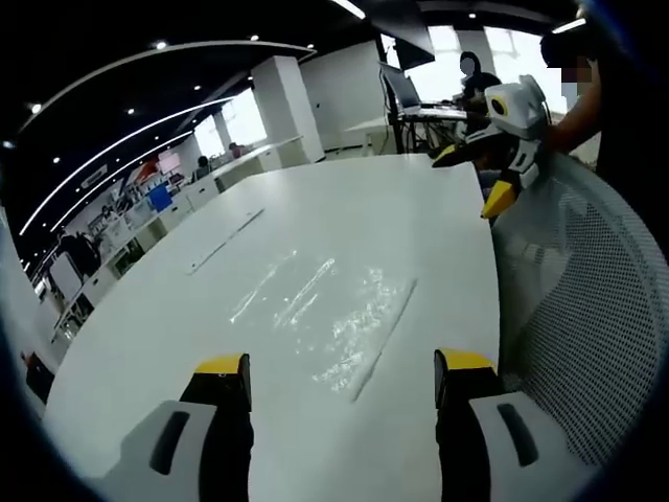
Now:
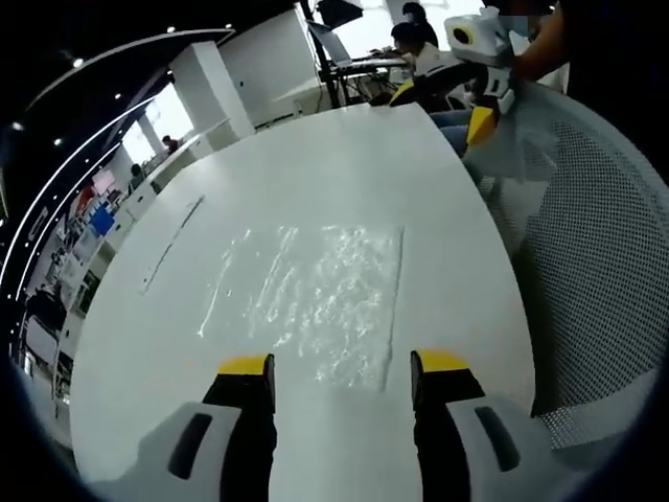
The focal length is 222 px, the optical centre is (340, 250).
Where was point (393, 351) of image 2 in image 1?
[374, 370]
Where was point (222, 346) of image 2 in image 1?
[246, 334]
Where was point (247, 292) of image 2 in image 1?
[280, 299]
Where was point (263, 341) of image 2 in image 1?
[282, 339]
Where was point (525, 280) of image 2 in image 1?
[513, 345]
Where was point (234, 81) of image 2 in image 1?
[311, 101]
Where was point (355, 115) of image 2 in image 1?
[413, 165]
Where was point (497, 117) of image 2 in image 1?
[517, 191]
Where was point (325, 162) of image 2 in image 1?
[373, 207]
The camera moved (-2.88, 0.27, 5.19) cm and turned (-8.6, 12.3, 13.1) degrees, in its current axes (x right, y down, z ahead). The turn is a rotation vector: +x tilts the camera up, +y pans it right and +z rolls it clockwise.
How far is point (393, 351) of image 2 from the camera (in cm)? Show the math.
Same point in image 1: (374, 370)
Lens distortion: too large to triangulate
Depth by eye ≈ 15.7 cm
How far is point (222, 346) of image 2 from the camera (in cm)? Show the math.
Same point in image 1: (246, 334)
Lens distortion: too large to triangulate
Depth by eye ≈ 19.7 cm
